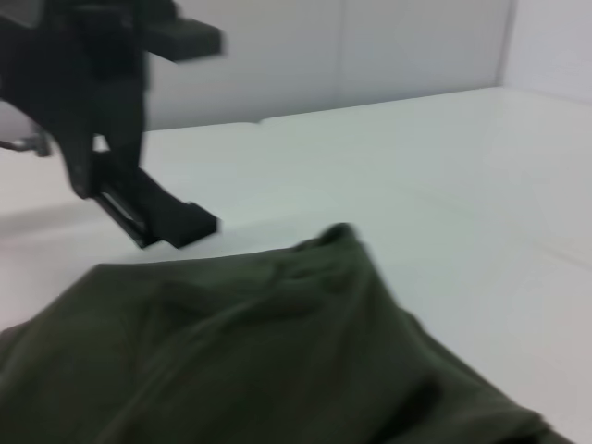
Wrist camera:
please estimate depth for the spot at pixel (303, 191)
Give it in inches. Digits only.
23.9
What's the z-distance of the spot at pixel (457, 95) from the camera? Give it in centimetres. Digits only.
111.7
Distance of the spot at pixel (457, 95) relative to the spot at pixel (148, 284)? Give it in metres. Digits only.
0.935
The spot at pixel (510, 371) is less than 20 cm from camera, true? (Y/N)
N
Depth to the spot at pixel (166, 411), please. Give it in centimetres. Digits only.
23.4
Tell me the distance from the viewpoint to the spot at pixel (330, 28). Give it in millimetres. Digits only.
949
